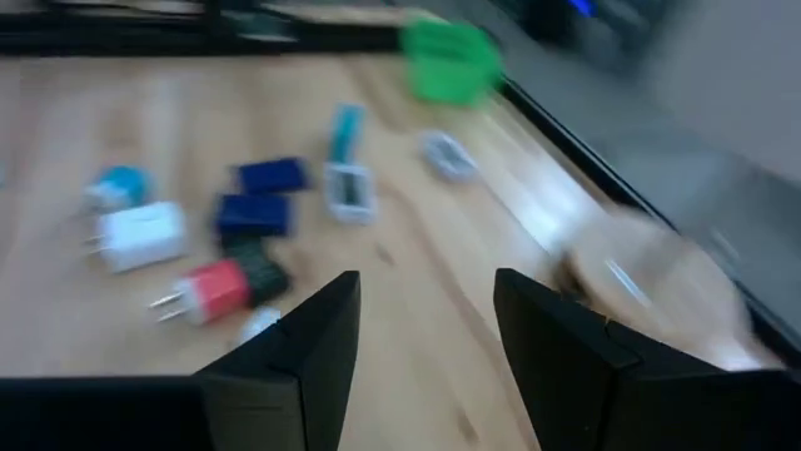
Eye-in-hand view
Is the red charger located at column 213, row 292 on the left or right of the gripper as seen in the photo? Left.
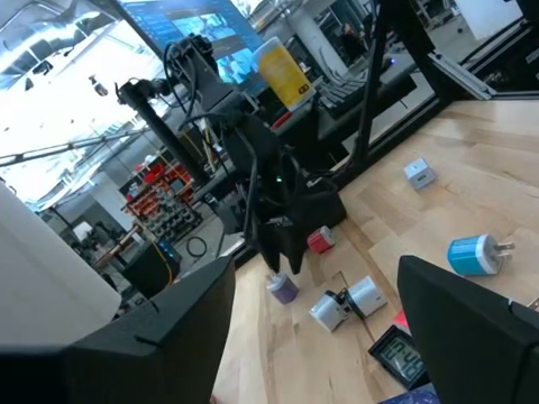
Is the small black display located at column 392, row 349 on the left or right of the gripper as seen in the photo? Right.
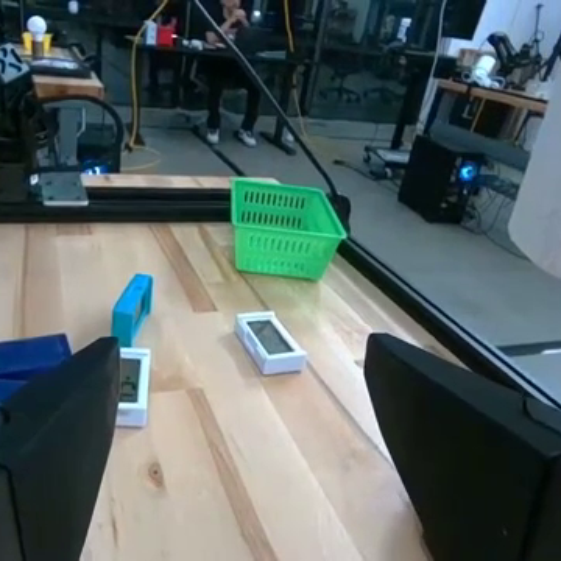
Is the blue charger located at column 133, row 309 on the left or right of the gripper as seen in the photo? Left.
